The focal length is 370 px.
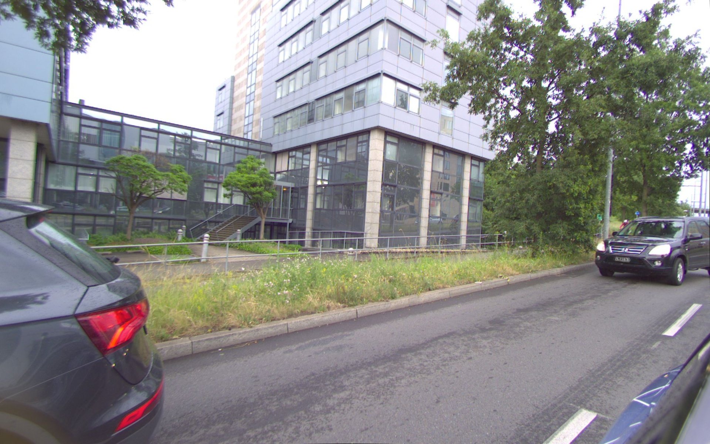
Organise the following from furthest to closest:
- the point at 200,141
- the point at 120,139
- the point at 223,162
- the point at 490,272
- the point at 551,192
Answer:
the point at 223,162 → the point at 200,141 → the point at 120,139 → the point at 551,192 → the point at 490,272

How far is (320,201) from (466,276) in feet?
73.4

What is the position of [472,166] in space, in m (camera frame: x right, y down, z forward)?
(10.32, -4.14, 30.91)

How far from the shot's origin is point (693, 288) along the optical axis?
8.27 metres

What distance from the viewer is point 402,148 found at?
25.7m

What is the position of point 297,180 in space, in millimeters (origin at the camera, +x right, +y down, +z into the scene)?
(-4649, -3190, 32131)

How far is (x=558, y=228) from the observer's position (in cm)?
1215

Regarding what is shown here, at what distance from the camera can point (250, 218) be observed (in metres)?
30.3

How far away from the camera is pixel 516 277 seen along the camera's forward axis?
8.90 metres

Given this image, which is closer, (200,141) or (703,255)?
(703,255)

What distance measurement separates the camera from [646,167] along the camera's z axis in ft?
76.1

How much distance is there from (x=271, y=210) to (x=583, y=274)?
80.9ft

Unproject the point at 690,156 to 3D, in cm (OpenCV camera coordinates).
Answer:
(1893, -330, 2042)

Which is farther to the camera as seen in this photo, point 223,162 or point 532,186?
point 223,162

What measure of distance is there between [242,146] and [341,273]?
29205 mm

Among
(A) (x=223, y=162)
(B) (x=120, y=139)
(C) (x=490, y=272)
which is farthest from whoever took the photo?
(A) (x=223, y=162)

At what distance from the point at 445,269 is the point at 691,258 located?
636cm

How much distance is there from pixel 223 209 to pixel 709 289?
2848 centimetres

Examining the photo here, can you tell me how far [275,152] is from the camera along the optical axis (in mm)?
35582

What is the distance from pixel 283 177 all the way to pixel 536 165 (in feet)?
80.0

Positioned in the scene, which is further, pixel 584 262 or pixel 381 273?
pixel 584 262

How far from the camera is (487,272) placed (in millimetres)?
8931

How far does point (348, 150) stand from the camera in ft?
93.3
